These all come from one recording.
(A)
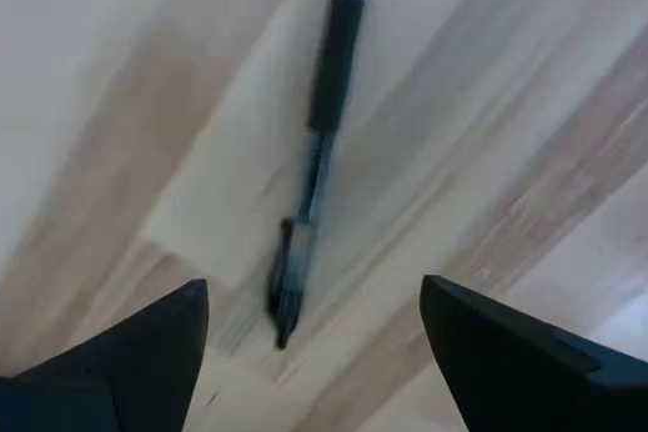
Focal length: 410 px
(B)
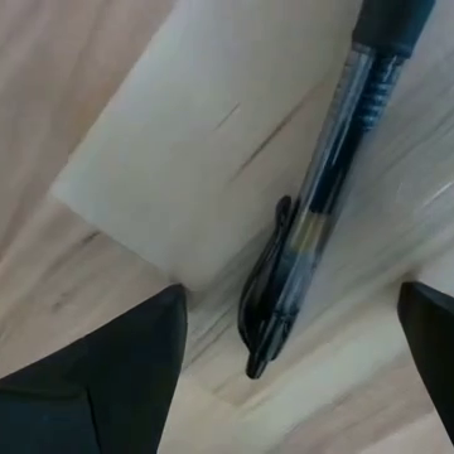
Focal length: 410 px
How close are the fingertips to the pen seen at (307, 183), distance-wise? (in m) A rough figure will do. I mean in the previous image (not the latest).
0.05

